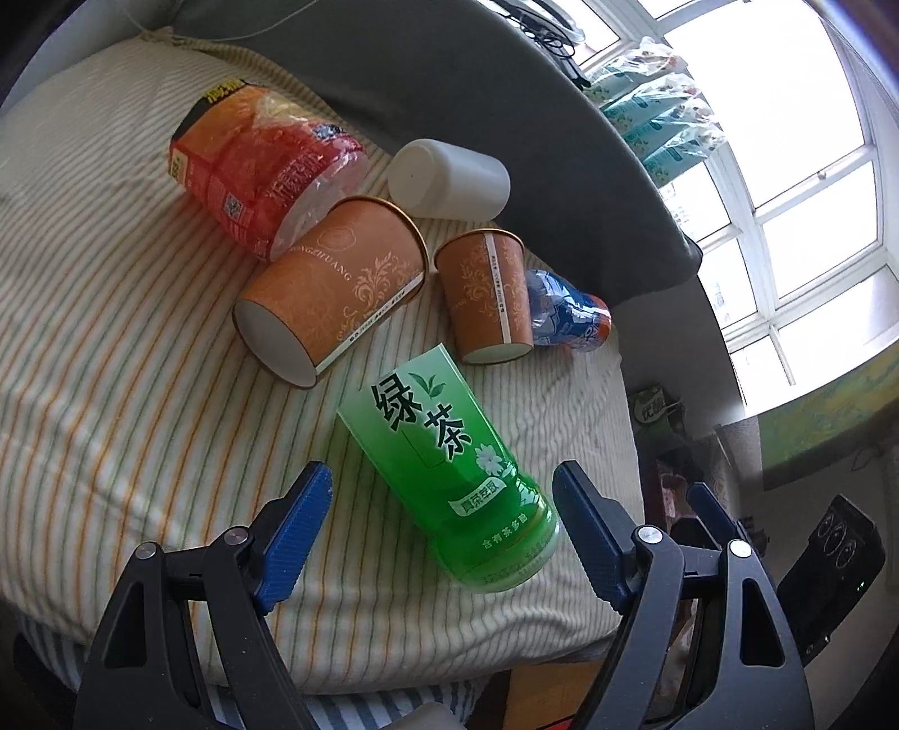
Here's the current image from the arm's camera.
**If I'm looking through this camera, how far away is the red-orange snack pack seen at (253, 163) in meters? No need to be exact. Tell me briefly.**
About 0.12 metres from the camera.

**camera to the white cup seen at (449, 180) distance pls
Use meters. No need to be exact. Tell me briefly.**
Around 0.24 metres.

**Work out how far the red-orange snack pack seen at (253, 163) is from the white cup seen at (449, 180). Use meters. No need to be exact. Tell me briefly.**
Close to 0.16 metres.

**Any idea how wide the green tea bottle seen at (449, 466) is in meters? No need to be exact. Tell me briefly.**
Around 0.05 metres across.

